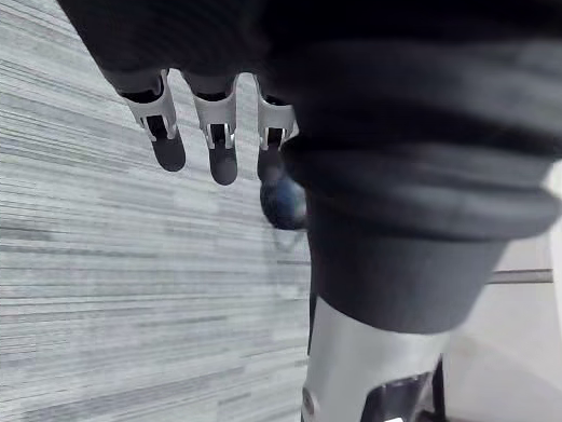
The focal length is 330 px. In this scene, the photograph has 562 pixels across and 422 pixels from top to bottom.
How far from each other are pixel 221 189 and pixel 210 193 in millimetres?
30

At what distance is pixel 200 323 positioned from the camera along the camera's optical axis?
0.67m

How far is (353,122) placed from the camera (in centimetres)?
5.9

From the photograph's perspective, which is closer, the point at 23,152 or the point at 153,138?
the point at 153,138

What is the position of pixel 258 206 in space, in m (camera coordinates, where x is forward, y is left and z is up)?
(0.813, 0.059, 0.010)

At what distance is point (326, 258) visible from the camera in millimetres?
74

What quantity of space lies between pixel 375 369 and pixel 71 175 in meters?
0.61

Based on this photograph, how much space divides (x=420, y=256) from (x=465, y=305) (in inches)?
1.01

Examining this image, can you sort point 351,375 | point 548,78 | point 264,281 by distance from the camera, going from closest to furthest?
point 548,78, point 351,375, point 264,281

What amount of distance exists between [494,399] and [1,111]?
1.69 metres

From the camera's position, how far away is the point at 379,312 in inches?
2.74

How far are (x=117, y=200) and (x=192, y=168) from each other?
16.9 centimetres

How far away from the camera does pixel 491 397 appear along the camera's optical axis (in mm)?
1218

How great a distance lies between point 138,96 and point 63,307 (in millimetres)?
538

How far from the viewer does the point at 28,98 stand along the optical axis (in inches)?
20.46

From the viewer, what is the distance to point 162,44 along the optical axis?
7.0 centimetres

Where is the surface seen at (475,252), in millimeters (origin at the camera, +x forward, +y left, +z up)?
(64, -39, -8)

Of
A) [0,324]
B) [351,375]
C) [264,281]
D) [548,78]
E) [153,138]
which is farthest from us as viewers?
[264,281]

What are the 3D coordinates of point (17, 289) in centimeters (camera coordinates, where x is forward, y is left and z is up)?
(48.3, 39.6, -11.9)

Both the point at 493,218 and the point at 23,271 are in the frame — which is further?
the point at 23,271

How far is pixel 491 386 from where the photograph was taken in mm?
1222

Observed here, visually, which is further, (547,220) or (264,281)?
(264,281)

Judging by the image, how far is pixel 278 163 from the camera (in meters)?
0.14
